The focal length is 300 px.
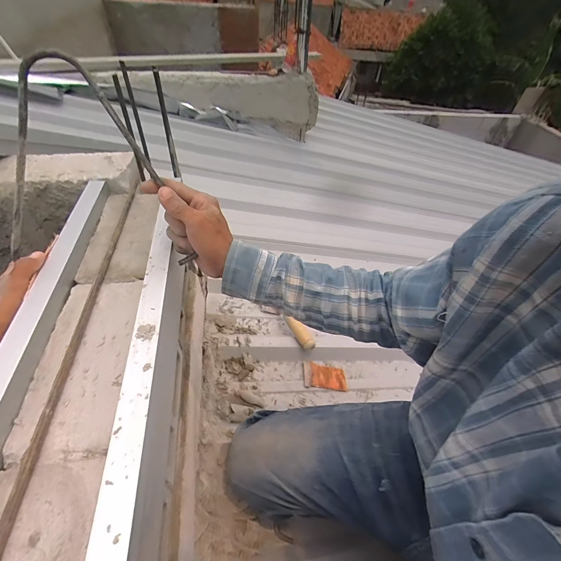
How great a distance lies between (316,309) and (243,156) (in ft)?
4.401

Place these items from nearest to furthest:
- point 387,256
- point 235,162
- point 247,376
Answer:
point 247,376 → point 387,256 → point 235,162

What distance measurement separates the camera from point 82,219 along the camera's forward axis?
442mm

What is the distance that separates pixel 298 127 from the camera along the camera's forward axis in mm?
1808

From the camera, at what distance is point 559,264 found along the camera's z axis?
0.186 metres

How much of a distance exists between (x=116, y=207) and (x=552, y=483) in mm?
581

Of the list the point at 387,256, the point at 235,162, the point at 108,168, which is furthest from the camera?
the point at 235,162

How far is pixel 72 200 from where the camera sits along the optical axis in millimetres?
532

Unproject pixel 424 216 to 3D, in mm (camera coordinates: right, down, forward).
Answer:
(787, -351, 1654)

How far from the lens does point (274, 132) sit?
5.852 ft

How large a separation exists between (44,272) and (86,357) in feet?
0.422

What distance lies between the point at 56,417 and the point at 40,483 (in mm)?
51

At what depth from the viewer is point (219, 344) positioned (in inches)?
28.59

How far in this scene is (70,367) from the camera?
306mm

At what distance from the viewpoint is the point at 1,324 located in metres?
0.322

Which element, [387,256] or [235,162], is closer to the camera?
[387,256]

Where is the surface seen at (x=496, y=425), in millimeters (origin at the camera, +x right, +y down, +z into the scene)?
(159, 107, 223)

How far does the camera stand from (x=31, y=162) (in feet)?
1.751

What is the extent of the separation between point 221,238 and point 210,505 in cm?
45.0

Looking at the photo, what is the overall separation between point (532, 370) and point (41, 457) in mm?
381

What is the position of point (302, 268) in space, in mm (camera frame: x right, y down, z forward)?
(27, -15, 382)

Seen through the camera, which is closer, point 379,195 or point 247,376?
point 247,376
